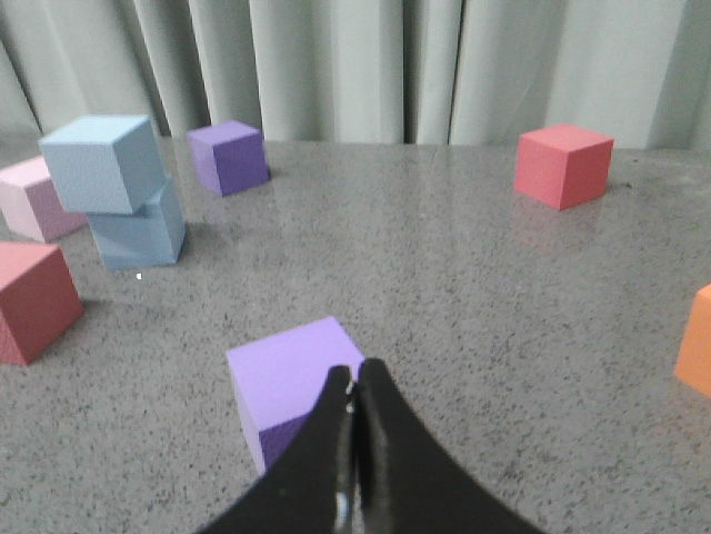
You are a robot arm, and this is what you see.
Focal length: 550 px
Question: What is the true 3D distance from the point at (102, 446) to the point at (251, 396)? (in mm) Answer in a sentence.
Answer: My estimate is 117 millimetres.

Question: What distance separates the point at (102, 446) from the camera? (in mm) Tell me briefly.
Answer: 310 millimetres or so.

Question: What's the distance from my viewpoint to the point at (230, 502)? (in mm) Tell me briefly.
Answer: Roughly 275 millimetres from the viewpoint.

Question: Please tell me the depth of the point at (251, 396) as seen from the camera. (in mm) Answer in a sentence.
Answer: The camera is 254 millimetres from the point at (251, 396).

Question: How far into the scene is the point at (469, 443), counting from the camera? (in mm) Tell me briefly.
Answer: Somewhere near 299 millimetres.

